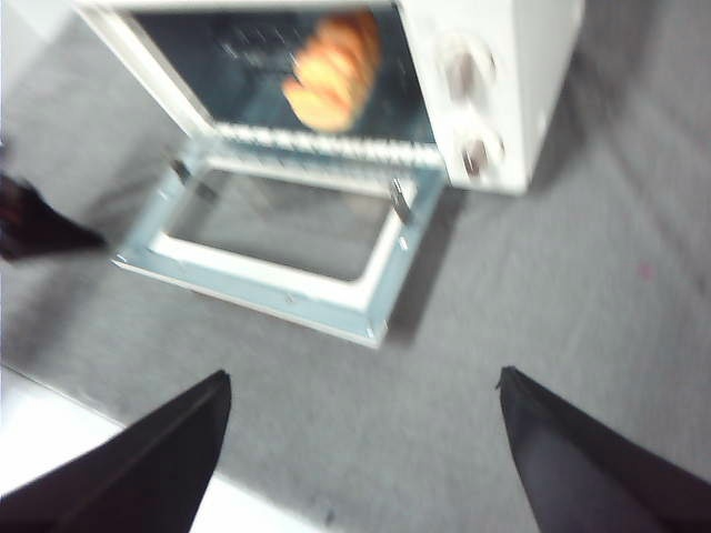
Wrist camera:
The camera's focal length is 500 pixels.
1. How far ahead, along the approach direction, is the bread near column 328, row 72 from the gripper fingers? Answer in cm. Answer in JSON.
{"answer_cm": 31.9}
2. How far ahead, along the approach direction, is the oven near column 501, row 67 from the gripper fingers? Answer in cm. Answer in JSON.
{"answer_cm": 22.1}
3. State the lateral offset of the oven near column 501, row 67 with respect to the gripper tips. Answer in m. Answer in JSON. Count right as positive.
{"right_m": 0.082}
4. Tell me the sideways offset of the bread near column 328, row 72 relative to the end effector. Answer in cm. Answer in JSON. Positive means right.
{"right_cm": -2.9}
